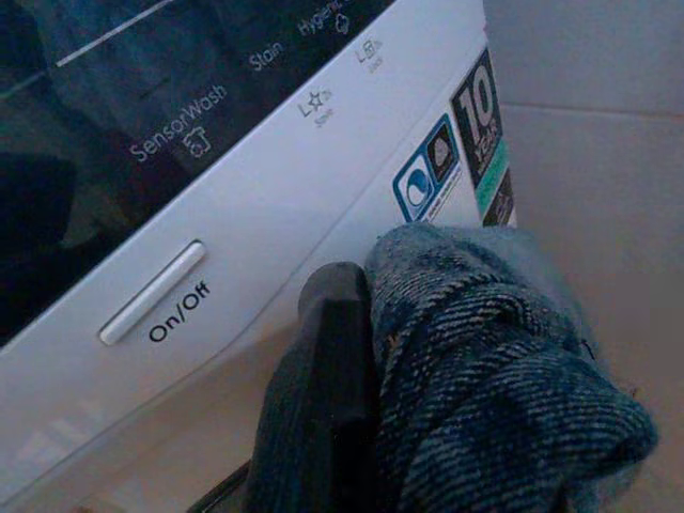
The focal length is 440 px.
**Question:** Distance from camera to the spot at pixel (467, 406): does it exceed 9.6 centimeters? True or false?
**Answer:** false

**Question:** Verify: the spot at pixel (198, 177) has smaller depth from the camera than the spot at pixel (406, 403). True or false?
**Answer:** false

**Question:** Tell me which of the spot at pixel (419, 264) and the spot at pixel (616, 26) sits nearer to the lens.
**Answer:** The spot at pixel (419, 264) sits closer.

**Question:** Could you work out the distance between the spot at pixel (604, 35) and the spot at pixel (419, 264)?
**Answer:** approx 27.5 centimeters

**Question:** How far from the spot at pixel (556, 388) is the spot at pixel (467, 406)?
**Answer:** I'd say 1.2 centimeters.

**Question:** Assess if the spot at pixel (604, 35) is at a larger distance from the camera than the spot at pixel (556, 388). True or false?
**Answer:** true

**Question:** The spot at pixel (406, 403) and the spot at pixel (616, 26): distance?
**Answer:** About 29.5 centimeters apart.

